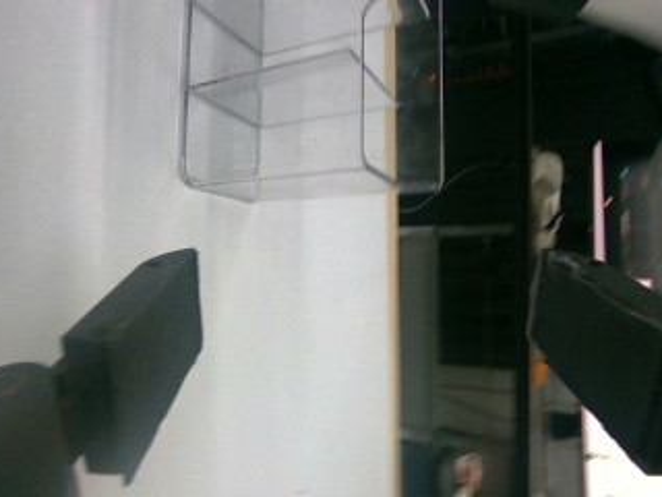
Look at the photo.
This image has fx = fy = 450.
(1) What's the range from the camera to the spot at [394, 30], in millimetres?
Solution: Approximately 215 mm.
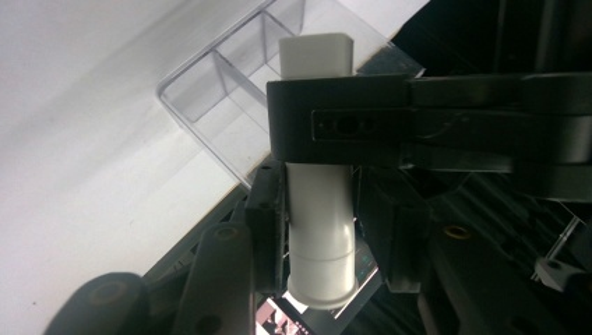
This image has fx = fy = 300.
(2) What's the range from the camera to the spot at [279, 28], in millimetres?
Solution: Approximately 185 mm.
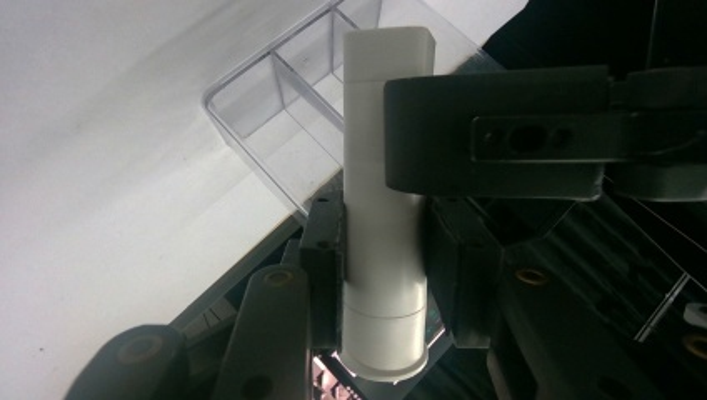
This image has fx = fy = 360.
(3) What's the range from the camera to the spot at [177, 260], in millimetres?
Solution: Approximately 285 mm.
